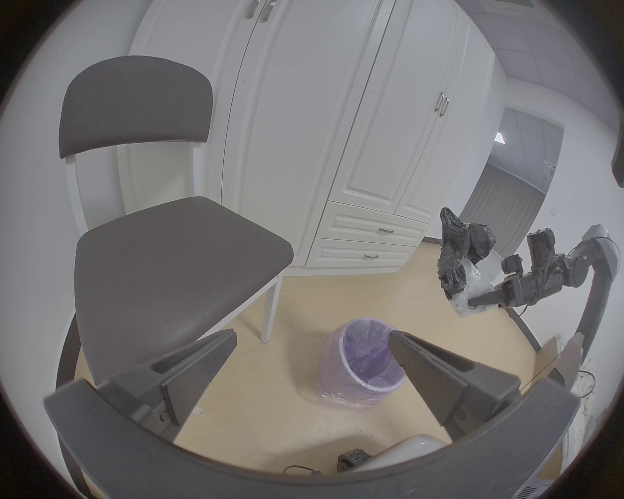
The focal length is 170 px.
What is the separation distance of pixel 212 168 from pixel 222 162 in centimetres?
3.8

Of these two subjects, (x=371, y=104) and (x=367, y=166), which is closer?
(x=371, y=104)

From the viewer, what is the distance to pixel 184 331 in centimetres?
15.5

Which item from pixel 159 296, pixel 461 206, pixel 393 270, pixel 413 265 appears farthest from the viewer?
pixel 461 206

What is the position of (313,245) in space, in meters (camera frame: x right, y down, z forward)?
(0.010, -0.024, 0.796)

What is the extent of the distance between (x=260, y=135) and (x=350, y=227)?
0.548m

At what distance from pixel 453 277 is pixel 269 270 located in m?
0.331

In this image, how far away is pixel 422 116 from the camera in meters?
0.518

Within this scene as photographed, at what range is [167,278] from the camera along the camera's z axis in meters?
0.194

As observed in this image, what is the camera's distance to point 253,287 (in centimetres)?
24.9

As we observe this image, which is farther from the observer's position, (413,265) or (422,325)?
(413,265)

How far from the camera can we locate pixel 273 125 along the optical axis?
443 millimetres

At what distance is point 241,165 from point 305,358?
2.340 ft

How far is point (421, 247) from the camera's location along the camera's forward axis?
74.15 inches

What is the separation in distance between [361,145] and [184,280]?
673mm

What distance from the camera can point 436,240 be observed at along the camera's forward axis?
2.177 m

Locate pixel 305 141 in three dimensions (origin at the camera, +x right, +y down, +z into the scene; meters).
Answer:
(-0.021, -0.363, 0.502)

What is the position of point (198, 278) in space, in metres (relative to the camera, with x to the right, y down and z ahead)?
(-0.163, 0.041, 0.214)

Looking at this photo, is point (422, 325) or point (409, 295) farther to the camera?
point (409, 295)

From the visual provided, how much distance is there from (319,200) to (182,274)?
1.821 ft

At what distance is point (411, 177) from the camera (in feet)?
2.326

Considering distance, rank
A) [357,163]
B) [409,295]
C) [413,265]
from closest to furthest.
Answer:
[357,163] → [409,295] → [413,265]

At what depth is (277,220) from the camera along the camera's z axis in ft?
2.165
